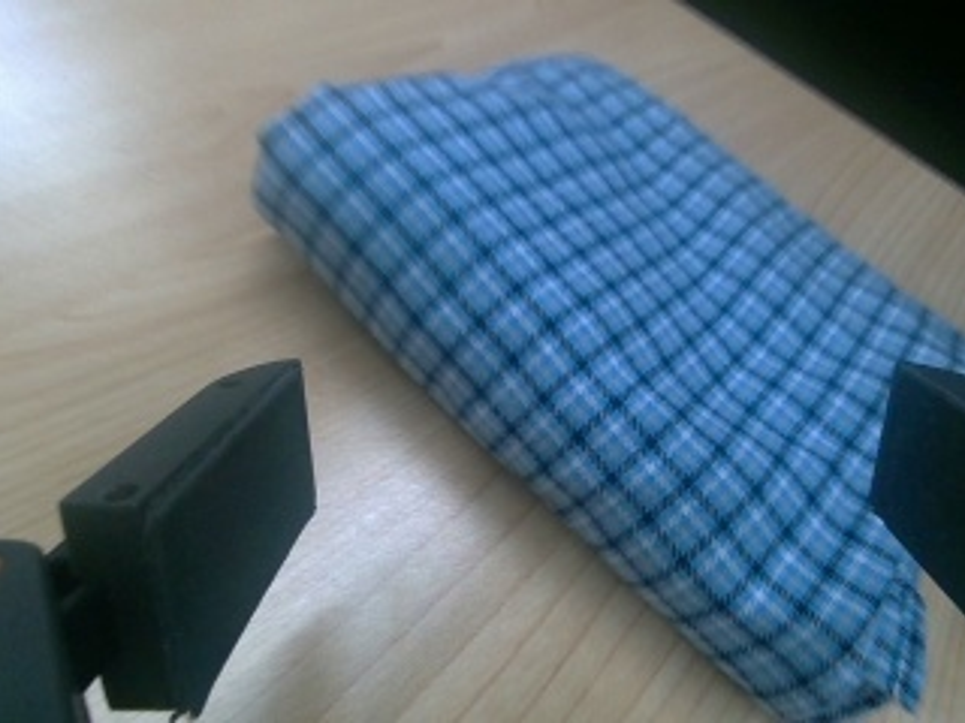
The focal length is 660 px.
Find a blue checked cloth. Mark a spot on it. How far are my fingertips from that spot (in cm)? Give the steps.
Where the fingertips would meet: at (589, 405), depth: about 11.4 cm
Blue checked cloth: at (634, 320), depth: about 15.6 cm
Forward = object depth - fingertip depth = 15.6 - 11.4 = 4.2 cm
Right of the fingertips: about 1.4 cm
Down from the fingertips: about -1.7 cm
Distance = sqrt(forward^2 + right^2 + down^2) = sqrt(4.2^2 + 1.4^2 + (-1.7)^2) = 4.7 cm
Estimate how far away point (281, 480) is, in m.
0.087
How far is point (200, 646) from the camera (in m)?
0.069
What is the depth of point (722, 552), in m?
0.133
